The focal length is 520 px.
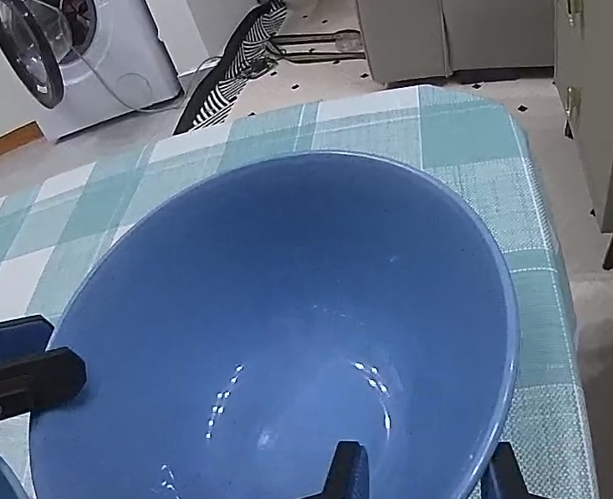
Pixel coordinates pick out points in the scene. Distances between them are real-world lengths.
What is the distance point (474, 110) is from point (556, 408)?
0.733 ft

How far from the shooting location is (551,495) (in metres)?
0.160

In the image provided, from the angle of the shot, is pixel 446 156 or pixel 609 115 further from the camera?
pixel 609 115

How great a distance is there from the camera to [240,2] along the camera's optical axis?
1687 mm

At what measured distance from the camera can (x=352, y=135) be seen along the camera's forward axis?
35.3 cm

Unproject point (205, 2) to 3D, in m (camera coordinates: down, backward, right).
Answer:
(-0.776, -1.470, -0.351)

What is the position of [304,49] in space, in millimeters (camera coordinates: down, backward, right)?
(-639, -1563, -30)

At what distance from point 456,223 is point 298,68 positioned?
56.09 inches

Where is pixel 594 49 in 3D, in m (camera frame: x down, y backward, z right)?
(-0.276, -0.554, 0.350)

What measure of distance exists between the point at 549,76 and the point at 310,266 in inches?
45.51

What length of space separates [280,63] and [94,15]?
62.3cm

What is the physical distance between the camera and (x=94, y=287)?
7.80 inches

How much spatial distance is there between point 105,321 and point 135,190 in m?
0.227

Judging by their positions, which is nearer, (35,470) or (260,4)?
(35,470)

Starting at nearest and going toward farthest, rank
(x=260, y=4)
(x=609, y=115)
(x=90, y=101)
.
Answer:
(x=609, y=115), (x=90, y=101), (x=260, y=4)

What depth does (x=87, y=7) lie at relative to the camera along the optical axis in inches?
52.96

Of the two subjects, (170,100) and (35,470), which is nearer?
(35,470)

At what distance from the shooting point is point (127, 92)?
157.4 cm

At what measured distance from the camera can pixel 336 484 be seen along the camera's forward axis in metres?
0.097

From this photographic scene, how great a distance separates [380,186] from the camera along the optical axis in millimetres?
186

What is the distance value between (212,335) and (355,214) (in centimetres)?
7.9

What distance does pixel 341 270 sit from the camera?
0.206 meters

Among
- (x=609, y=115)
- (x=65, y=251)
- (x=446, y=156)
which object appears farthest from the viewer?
(x=609, y=115)
